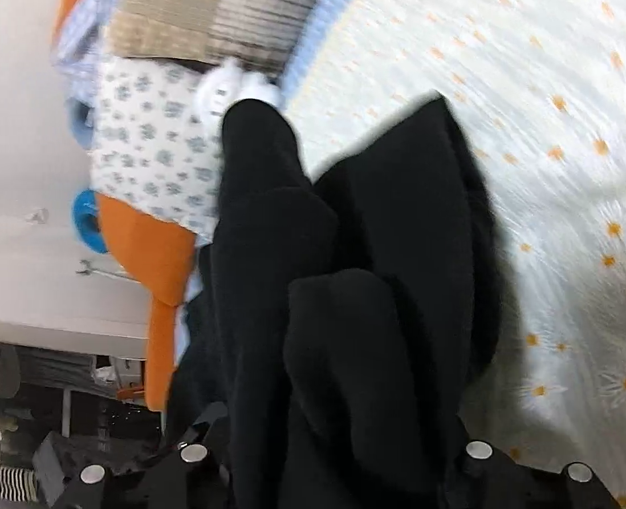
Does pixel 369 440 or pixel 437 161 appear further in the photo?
pixel 437 161

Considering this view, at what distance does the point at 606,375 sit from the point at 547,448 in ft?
0.119

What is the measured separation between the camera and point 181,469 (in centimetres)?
6.9

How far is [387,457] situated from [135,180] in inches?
29.93

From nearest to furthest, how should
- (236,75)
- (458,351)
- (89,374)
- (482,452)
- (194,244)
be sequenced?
1. (482,452)
2. (458,351)
3. (236,75)
4. (194,244)
5. (89,374)

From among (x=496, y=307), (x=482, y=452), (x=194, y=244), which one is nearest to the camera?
(x=482, y=452)

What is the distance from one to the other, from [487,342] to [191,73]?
0.668m

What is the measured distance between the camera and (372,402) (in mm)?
82

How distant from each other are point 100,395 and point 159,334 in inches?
71.13

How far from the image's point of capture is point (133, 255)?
3.528 ft

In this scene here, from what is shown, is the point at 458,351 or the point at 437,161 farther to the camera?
the point at 437,161

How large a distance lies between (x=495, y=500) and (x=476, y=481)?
0.043 ft

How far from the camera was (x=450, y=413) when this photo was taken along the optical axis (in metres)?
0.086

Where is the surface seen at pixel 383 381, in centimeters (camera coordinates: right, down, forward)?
(1.8, 3.2, 8.4)

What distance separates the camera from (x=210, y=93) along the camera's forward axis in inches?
20.69

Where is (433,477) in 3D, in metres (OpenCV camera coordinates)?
(0.032, 0.059, 0.075)

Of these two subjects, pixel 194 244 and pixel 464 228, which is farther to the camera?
pixel 194 244

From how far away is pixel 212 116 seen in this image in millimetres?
544

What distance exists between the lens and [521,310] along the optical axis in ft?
0.383

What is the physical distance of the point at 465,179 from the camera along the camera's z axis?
14.3 centimetres

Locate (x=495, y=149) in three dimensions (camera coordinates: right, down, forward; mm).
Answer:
(82, -50, 139)

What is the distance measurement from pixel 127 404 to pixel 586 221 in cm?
302.7

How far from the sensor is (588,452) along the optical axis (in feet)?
0.246
